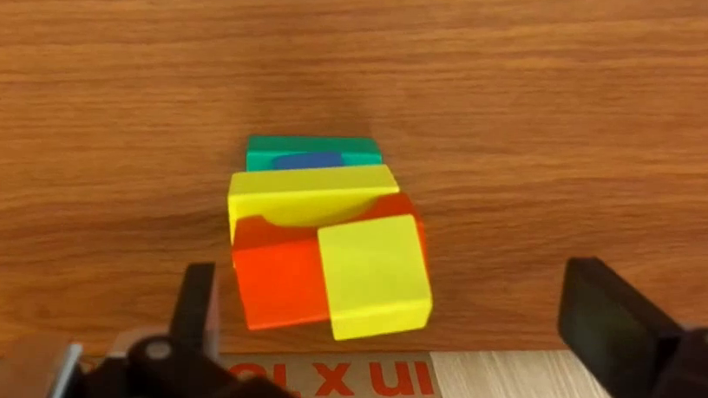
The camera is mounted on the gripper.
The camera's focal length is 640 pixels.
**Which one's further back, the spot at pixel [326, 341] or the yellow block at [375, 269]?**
spot at pixel [326, 341]

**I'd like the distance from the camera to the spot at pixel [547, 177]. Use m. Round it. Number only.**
0.34

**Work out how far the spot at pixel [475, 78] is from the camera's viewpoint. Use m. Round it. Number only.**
0.32

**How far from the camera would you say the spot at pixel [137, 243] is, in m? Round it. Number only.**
0.33

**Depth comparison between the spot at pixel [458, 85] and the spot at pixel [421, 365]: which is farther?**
spot at pixel [421, 365]

